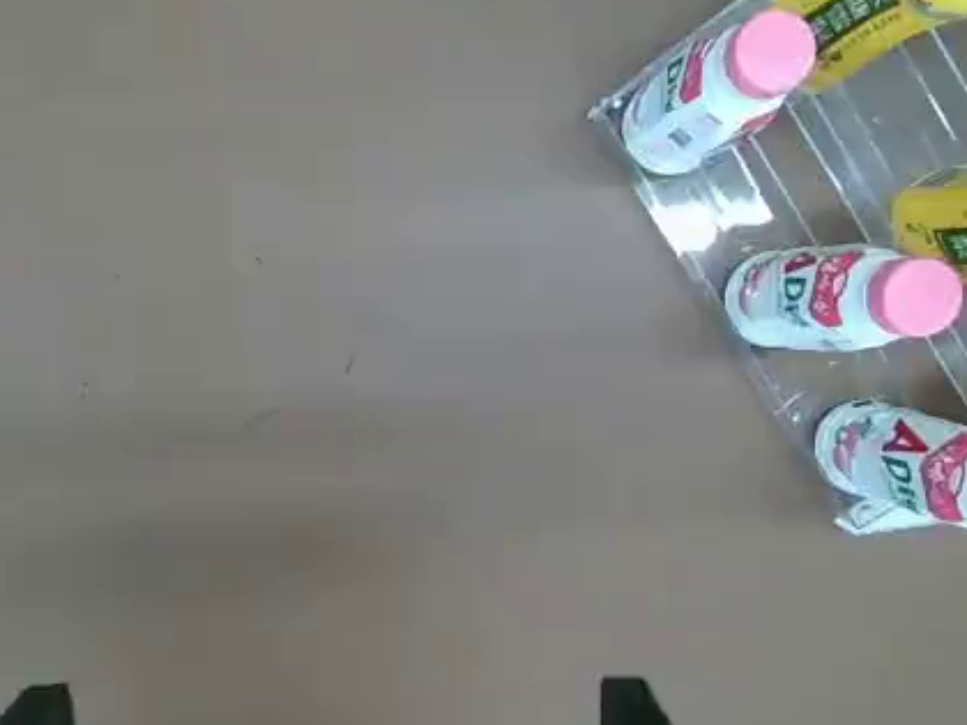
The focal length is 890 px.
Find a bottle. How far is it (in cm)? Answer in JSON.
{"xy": [926, 463], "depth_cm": 49.3}
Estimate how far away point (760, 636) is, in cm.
64.4
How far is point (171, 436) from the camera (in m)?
0.645
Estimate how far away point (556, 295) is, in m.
0.627
